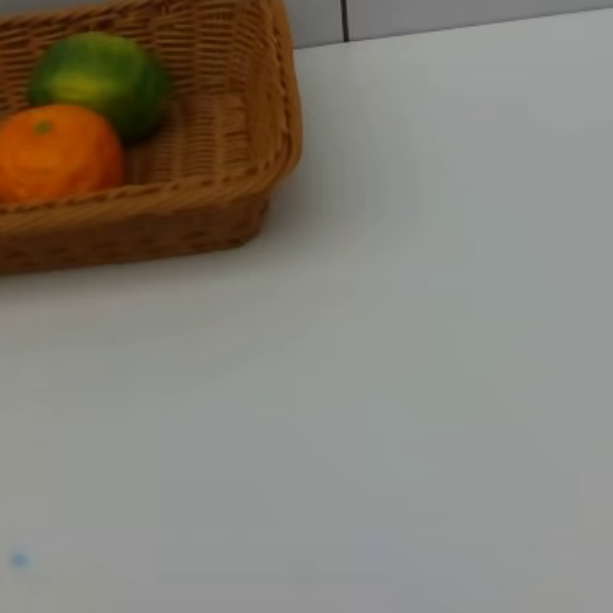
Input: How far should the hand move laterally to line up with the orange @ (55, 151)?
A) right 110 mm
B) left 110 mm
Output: B)
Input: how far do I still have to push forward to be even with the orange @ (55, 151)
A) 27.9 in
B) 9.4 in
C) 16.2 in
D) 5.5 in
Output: C)
